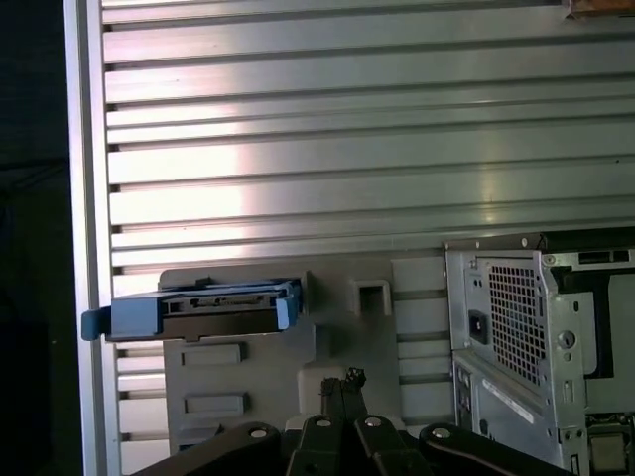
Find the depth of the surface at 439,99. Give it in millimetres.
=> About 376 mm.
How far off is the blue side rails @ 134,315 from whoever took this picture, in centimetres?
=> About 21.6 cm.
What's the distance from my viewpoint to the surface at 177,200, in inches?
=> About 14.9 in.
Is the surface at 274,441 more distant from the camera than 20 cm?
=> No.
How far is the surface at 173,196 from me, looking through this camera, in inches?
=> About 14.9 in.
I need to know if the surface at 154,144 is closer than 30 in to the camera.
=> Yes.
